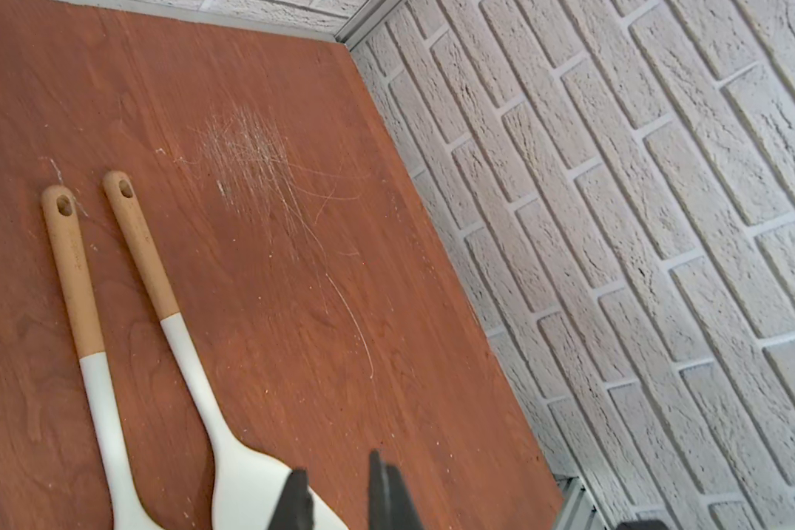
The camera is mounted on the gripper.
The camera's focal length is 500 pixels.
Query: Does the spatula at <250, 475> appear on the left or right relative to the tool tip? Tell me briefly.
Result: For alignment with the spatula at <250, 475>, the direction of travel is left.
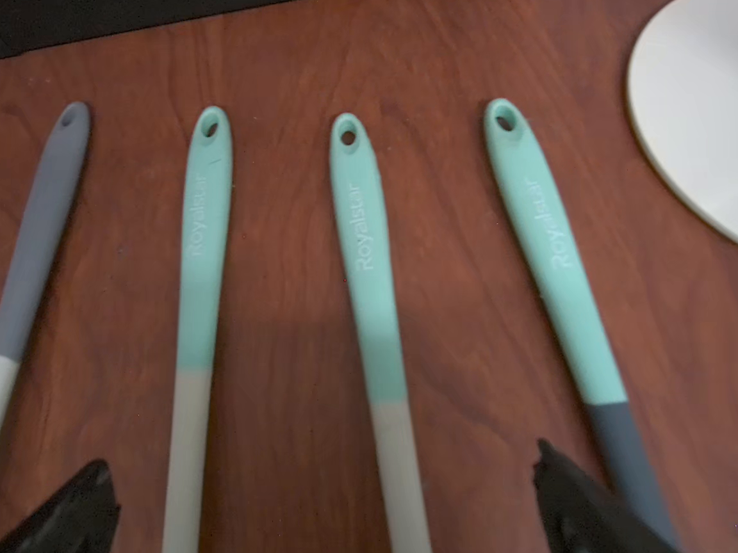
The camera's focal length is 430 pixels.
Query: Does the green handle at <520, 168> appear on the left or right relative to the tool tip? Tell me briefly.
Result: For alignment with the green handle at <520, 168>, the direction of travel is right.
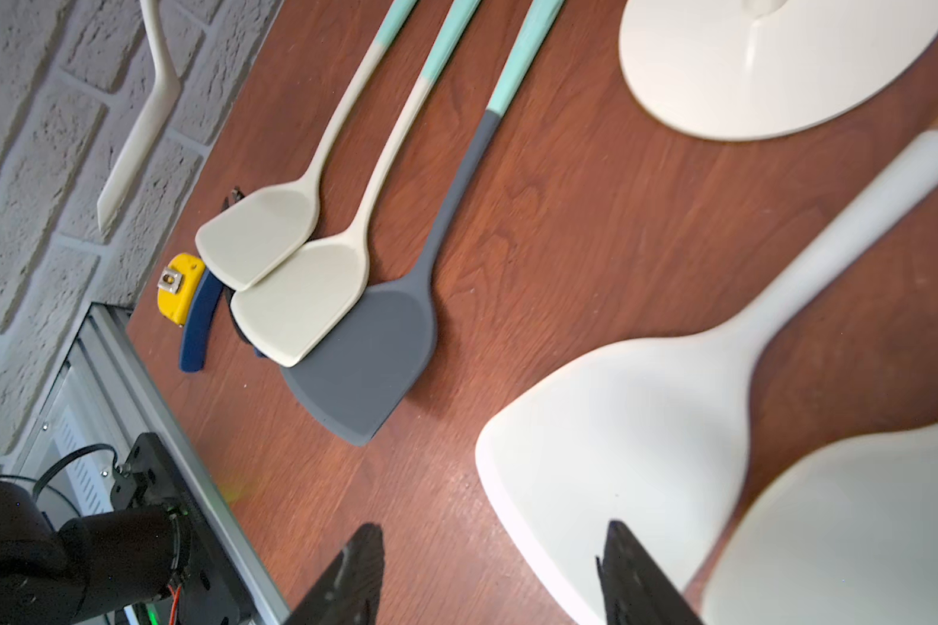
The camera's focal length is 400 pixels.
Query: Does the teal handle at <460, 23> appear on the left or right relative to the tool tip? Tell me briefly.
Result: For alignment with the teal handle at <460, 23>, the direction of travel is left.
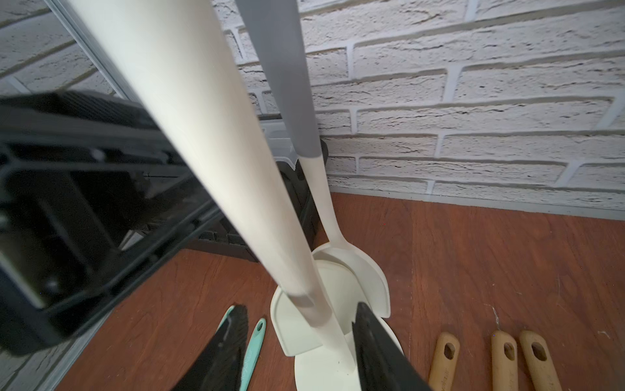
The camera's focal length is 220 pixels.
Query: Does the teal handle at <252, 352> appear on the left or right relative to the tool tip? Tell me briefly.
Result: For alignment with the teal handle at <252, 352>, the direction of travel is left.
